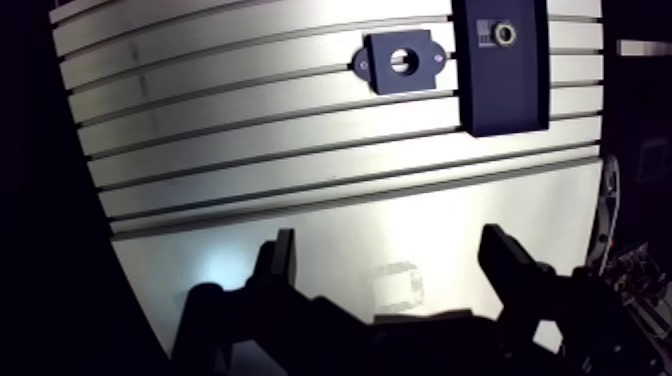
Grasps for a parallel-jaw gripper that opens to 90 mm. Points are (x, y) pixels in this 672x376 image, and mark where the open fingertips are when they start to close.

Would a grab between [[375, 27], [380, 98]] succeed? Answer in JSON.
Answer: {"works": true}

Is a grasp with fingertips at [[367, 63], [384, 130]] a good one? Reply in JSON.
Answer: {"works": false, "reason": "finger_hits_object"}

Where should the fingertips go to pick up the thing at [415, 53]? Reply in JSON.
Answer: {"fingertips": [[387, 26], [395, 97]]}

